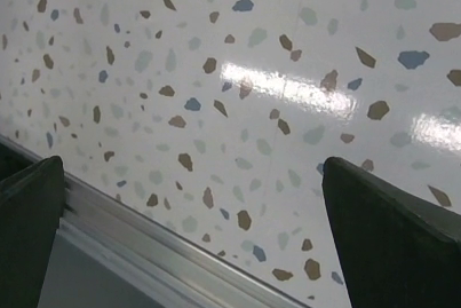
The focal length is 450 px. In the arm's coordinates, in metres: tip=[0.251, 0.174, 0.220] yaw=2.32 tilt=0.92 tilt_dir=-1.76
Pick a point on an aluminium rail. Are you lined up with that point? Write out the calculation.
Aluminium rail: pixel (199, 270)
Going straight down, the gripper lands at: (378, 95)
Offset right in the picture ≈ -0.158 m
Offset up in the picture ≈ -0.189 m
Picture right, in the arm's axes = (cos(yaw), sin(yaw)) = (cos(2.32), sin(2.32)) = (-0.681, 0.732)
Picture up, in the arm's axes = (-sin(yaw), cos(yaw)) = (-0.732, -0.681)
Move = offset right · picture right + offset up · picture up = -0.158 · (-0.681, 0.732) + (-0.189) · (-0.732, -0.681) = (0.246, 0.013) m
New position = tip + move = (0.251, 0.174) + (0.246, 0.013) = (0.497, 0.187) m
Distance to move = √(0.246² + 0.013²) = 0.246 m
Lined up (within 0.02 m)? 0.246 ≥ 0.02, so no
